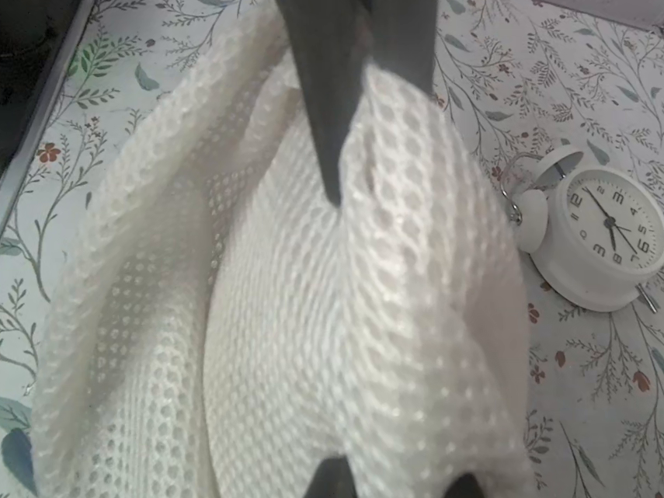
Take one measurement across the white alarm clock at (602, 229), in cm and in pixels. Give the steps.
Physical span ~ 12.3 cm
Opposite edges: (549, 284), (644, 187)
Apparent span = sqrt((644 - 549)**2 + (284 - 187)**2) = 136 px
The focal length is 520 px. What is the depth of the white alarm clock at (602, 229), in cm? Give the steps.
Depth = focal length * physical span / apparent span = 520 * 12.3 / 136 = 47.0 cm
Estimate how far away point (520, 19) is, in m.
0.638
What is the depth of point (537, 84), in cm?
58.4
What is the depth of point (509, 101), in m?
0.555
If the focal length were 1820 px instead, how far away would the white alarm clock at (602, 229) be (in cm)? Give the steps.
Depth = focal length * physical span / apparent span = 1820 * 12.3 / 136 = 164.6 cm
